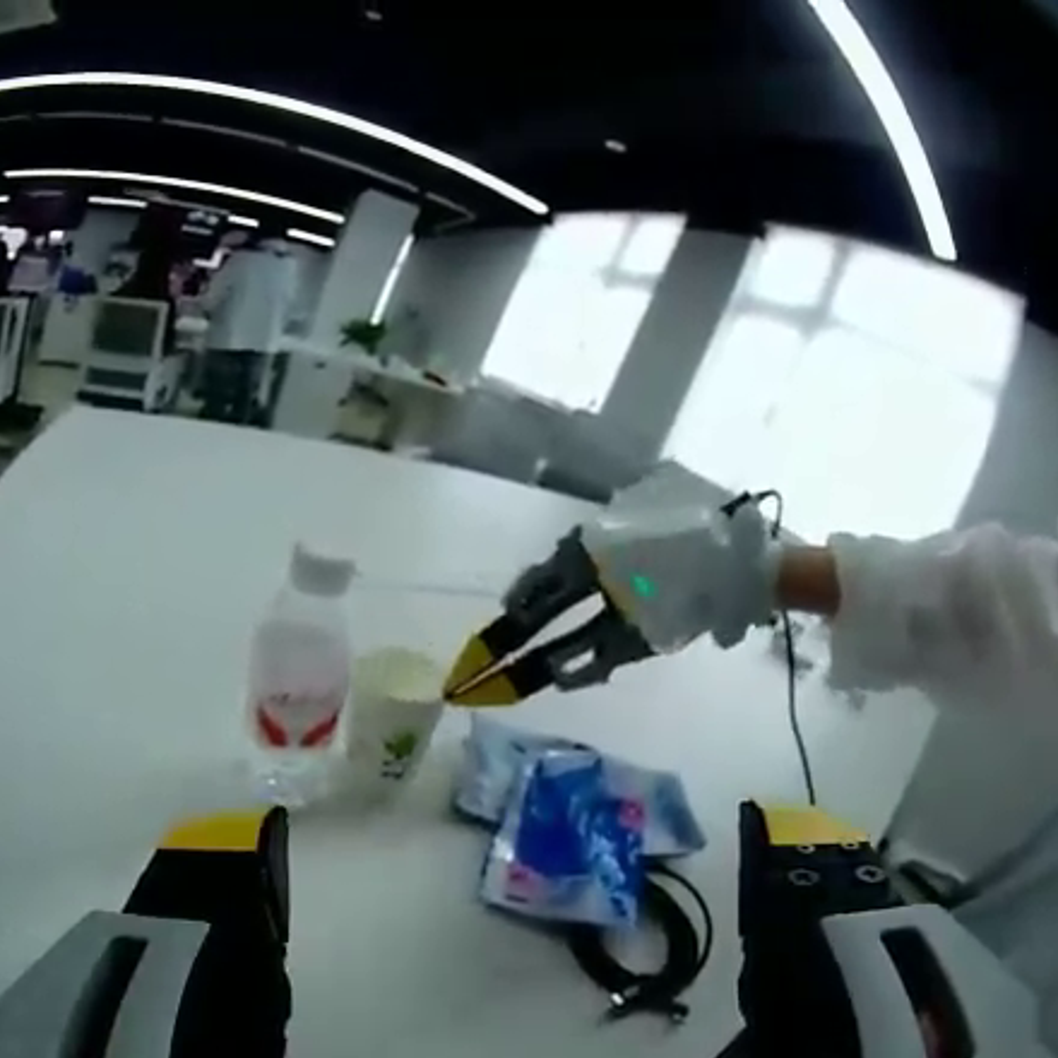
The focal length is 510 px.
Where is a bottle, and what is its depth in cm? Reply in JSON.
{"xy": [299, 655], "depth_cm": 23.6}
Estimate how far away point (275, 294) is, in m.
2.12
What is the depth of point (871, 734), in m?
0.80
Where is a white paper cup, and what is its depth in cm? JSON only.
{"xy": [395, 684], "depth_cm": 30.9}
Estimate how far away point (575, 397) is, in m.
3.62
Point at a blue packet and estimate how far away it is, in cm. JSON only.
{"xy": [561, 864], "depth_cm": 29.8}
